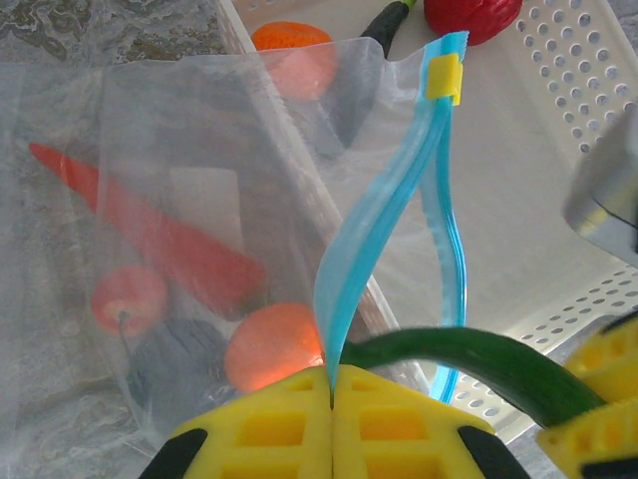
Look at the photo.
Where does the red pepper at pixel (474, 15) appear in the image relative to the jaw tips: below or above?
The red pepper at pixel (474, 15) appears above the jaw tips in the image.
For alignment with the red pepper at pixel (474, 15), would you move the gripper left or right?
Right for the red pepper at pixel (474, 15).
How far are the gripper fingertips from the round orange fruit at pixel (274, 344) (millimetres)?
Distance is 140 mm.
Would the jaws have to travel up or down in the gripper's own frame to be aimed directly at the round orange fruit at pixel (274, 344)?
It's down in the gripper's frame.
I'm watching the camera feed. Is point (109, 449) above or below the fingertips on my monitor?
Point (109, 449) appears below the fingertips in the image.
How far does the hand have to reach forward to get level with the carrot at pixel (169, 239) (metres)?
It's 0.171 m.
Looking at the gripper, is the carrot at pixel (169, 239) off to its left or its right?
Left for the carrot at pixel (169, 239).
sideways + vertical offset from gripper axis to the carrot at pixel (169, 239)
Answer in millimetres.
You'd move 109 mm to the left and 43 mm down.
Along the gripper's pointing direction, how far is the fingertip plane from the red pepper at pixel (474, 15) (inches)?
10.4 in or so.
